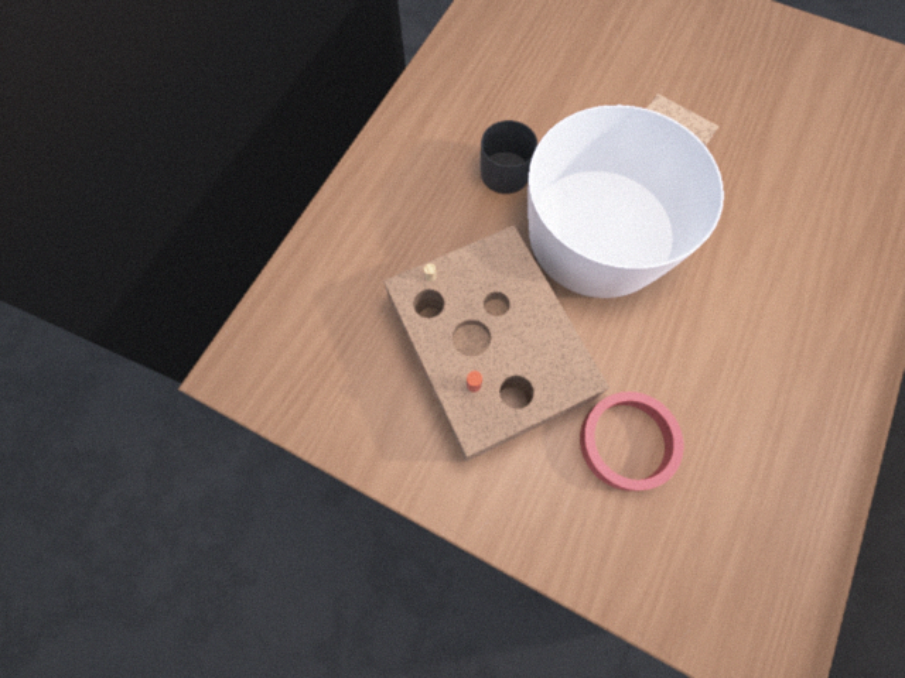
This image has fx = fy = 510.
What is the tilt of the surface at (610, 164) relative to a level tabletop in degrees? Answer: 80°.
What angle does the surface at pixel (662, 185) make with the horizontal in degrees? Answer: 81°.
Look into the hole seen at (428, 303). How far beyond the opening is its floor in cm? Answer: 5 cm.
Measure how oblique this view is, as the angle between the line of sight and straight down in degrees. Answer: 19°.
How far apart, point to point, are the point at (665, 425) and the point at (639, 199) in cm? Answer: 27 cm.
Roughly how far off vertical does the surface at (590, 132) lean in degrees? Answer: 7°.
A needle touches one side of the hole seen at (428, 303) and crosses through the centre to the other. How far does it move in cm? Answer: 3 cm.
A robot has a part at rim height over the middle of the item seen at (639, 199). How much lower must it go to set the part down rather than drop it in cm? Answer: 9 cm.
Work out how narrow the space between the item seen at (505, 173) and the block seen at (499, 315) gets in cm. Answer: 7 cm.
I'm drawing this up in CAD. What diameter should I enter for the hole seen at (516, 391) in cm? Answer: 3 cm.
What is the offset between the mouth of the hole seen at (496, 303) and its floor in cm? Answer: 2 cm.
